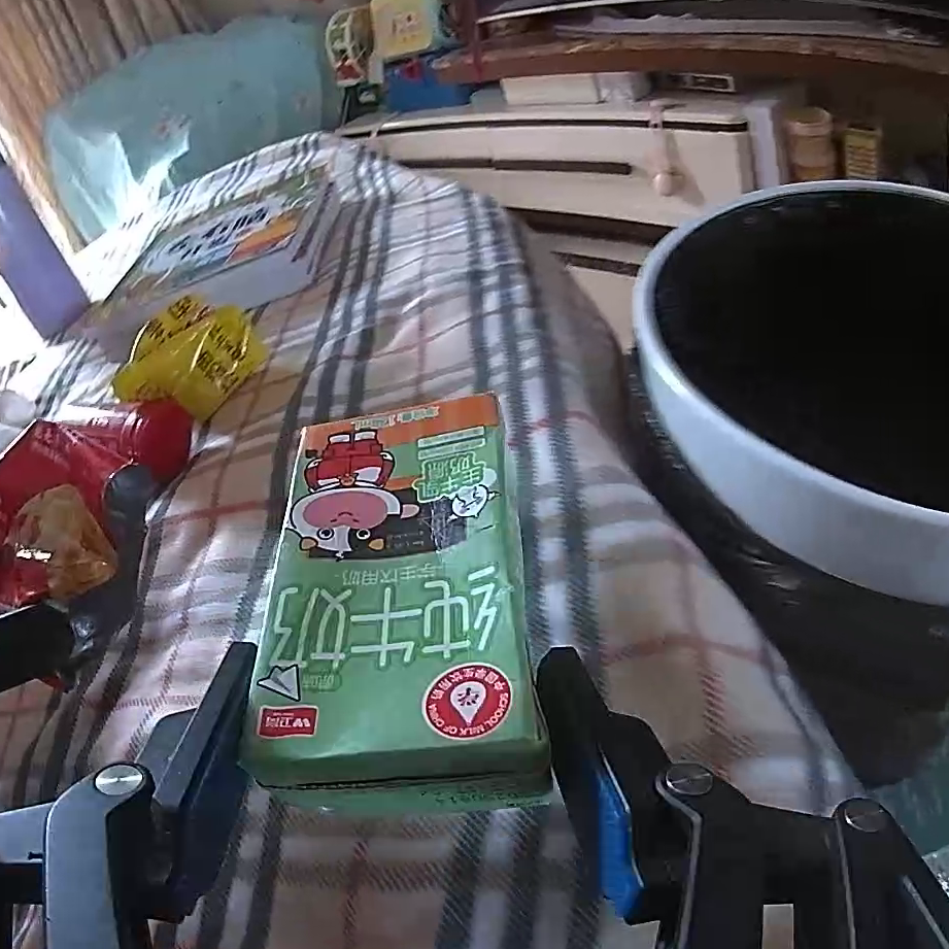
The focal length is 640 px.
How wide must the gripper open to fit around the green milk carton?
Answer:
About 41mm
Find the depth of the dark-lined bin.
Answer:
About 111mm
